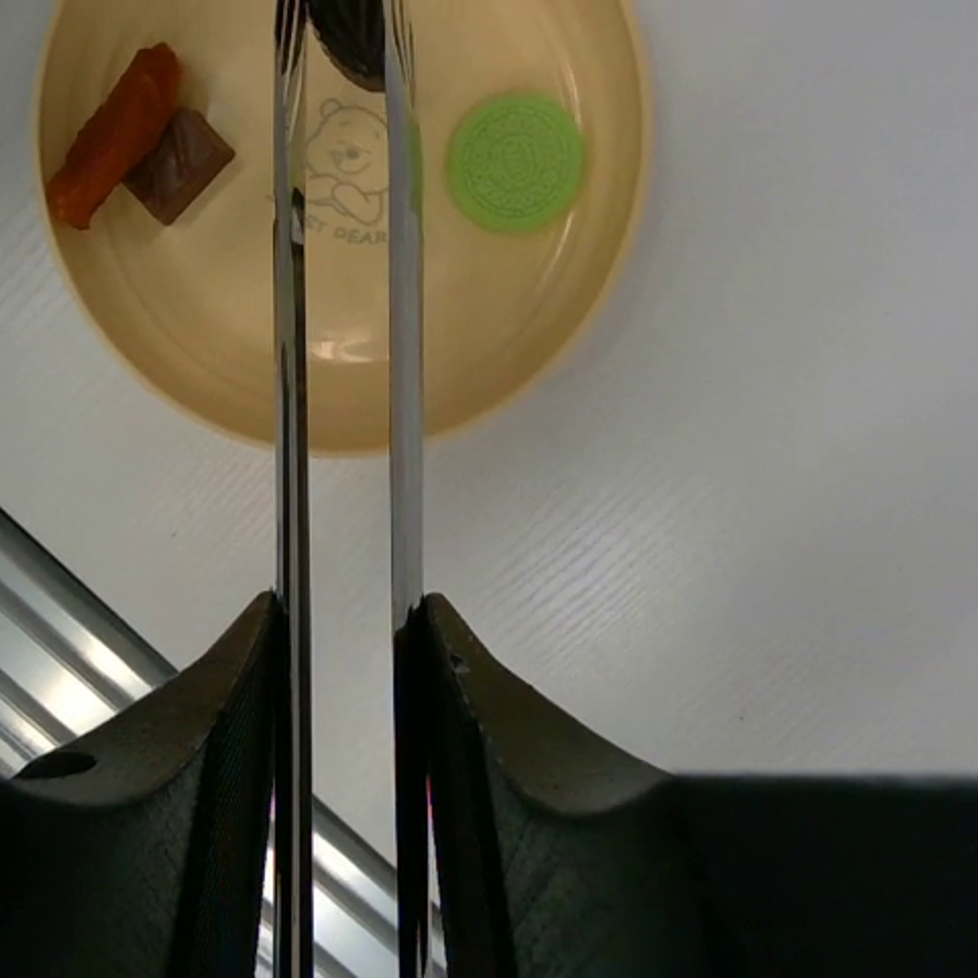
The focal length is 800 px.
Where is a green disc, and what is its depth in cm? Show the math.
Pixel: (518, 147)
Endpoints: (515, 94), (515, 231)
Size in pixels = 231 - 94 = 137 px
Actual size ≈ 4.4 cm
Depth = focal length × actual size / size in pixels = 800 × 4.4 / 137 = 25.7 cm
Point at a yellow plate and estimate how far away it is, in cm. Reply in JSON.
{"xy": [178, 296], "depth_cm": 28.8}
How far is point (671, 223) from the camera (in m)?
0.276
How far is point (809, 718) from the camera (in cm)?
30.7
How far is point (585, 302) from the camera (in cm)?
26.3
